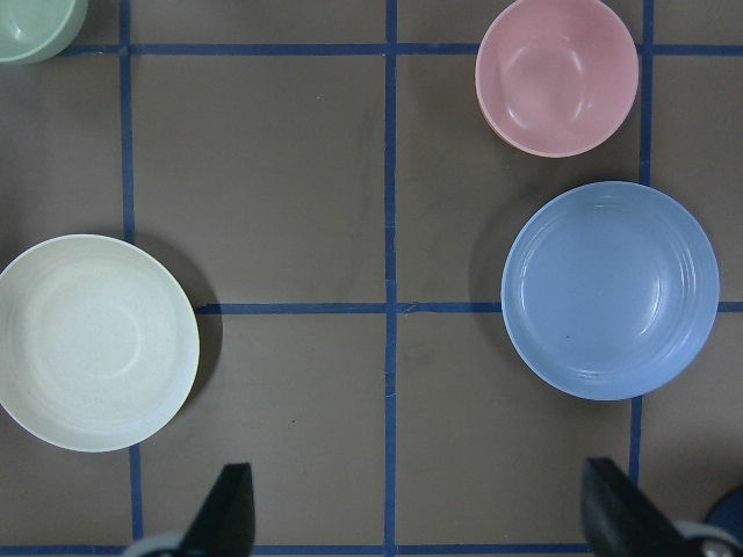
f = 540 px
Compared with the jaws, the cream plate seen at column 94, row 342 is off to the left.
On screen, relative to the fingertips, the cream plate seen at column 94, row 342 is higher.
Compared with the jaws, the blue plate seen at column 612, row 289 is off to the right.
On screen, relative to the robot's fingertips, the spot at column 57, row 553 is lower.
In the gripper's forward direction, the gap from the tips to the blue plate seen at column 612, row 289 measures 14 in.
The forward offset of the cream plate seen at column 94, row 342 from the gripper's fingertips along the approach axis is 14 in.
